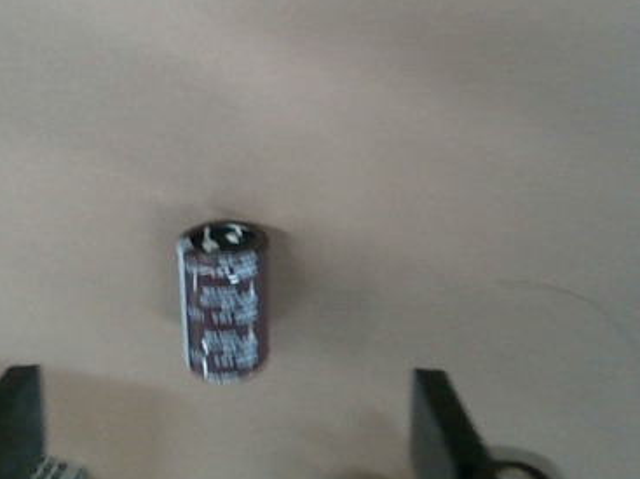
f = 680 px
(1) Before I do anything, I need to know how wide the dark capacitor seen at (224,300) is. Use inches.
Solution: 1 inch.
(2) Okay, and how long is the dark capacitor seen at (224,300)?
A. 4 inches
B. 2 inches
C. 14 inches
D. 7 inches
Solution: B.
(3) what is distance of the dark capacitor seen at (224,300) to the camera
A. 13 inches
B. 20 inches
C. 31 inches
D. 9 inches
Solution: D.
